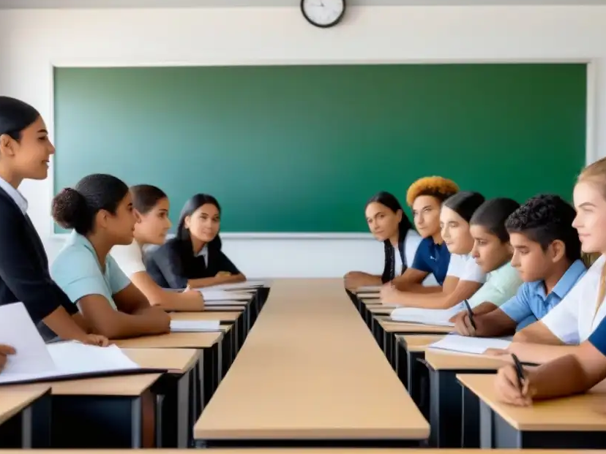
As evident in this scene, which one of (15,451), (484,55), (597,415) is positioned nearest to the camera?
(15,451)

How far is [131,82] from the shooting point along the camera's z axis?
6062 millimetres

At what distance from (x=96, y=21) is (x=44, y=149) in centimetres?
407

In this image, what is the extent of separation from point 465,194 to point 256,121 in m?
2.85

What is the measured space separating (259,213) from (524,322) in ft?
11.8

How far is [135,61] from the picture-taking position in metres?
6.03

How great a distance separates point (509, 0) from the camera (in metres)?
5.94

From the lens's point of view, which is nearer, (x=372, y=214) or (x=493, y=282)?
(x=493, y=282)

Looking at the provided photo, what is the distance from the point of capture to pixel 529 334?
2.37m

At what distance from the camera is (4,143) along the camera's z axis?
2220 mm

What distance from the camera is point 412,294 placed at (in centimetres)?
372

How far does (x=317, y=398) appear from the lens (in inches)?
67.6

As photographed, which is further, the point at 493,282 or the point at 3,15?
the point at 3,15

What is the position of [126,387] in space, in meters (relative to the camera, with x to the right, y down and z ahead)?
(-0.41, 0.37, 1.78)

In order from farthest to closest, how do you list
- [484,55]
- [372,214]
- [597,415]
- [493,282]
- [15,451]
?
[484,55] → [372,214] → [493,282] → [597,415] → [15,451]

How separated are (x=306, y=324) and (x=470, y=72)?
3.60 m

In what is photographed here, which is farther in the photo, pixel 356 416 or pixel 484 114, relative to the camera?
pixel 484 114

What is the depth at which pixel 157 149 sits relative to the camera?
609 centimetres

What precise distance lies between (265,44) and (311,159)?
3.18ft

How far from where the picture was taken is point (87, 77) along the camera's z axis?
6.07 m

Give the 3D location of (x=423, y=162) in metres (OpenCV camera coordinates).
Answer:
(0.95, -0.51, 6.04)

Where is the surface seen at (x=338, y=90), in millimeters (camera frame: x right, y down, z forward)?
(280, -1077, 6030)

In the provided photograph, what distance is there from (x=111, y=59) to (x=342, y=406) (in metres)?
4.96
